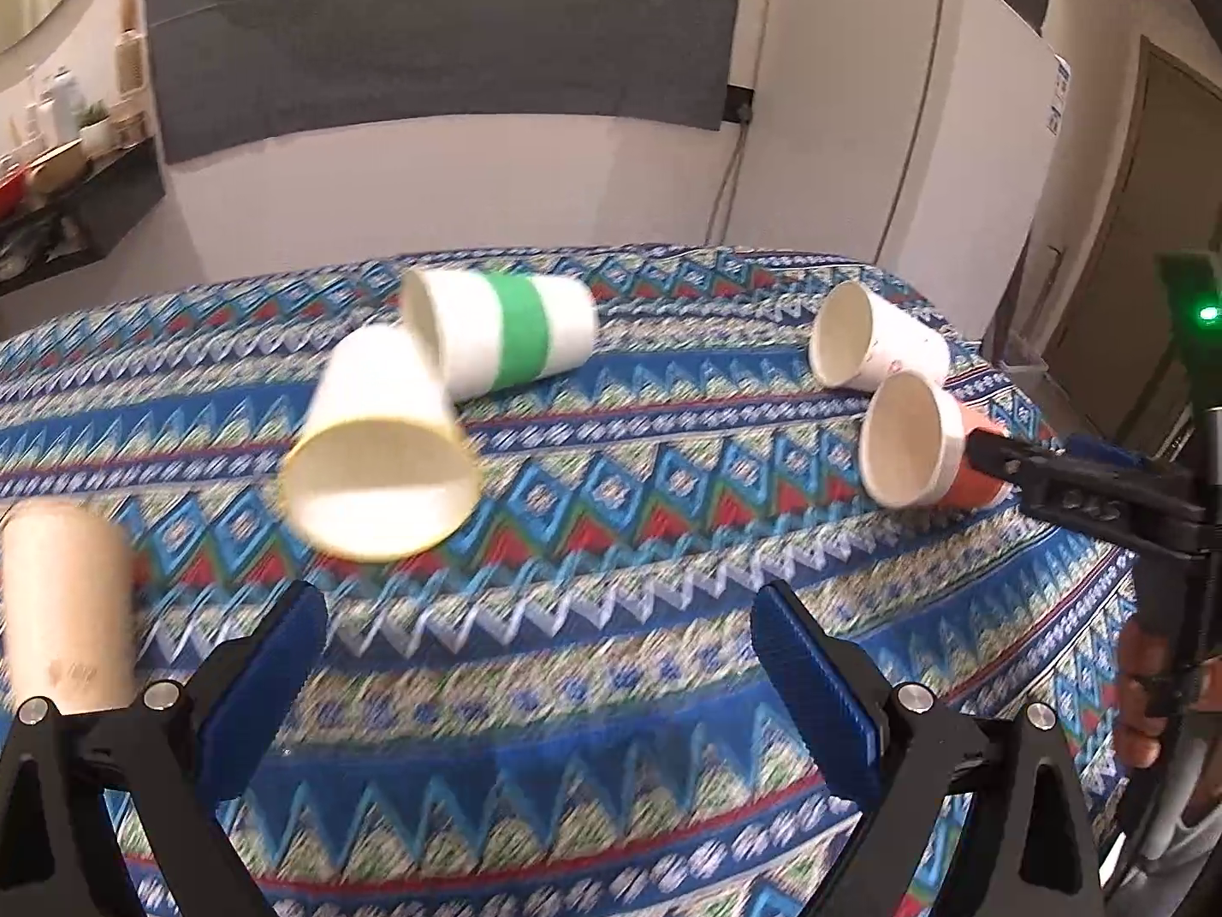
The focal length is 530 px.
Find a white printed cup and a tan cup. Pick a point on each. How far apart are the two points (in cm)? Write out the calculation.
White printed cup: pixel (487, 330), depth ≈ 24.1 cm
Tan cup: pixel (915, 426), depth ≈ 23.4 cm
Difference in the image plane ≈ 23.5 cm
Depth difference = 24.1 - 23.4 = 0.7 cm
Total distance = √(difference in the image plane² + depth difference²) = √(23.5² + 0.7²) = 23.5 cm
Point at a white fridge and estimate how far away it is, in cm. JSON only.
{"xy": [905, 117], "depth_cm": 56.0}
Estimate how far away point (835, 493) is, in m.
0.252
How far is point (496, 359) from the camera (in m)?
0.250
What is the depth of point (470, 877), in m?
0.125
